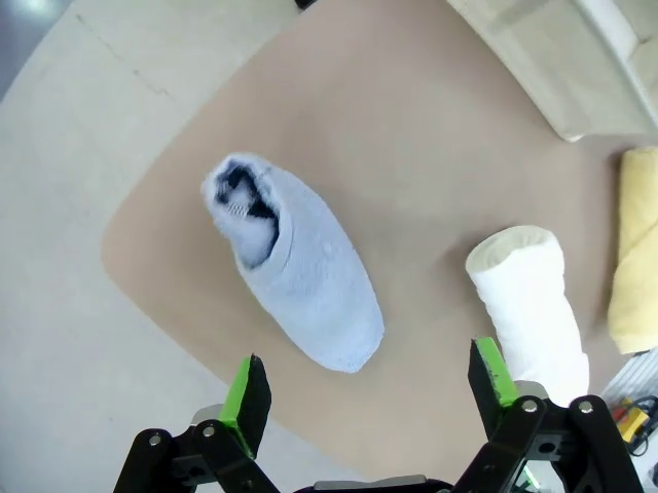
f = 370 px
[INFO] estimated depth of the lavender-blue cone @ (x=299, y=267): 16 centimetres
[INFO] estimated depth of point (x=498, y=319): 29 centimetres
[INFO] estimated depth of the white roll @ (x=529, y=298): 27 centimetres
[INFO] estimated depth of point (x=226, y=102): 30 centimetres
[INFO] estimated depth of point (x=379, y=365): 37 centimetres
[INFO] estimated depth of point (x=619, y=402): 59 centimetres
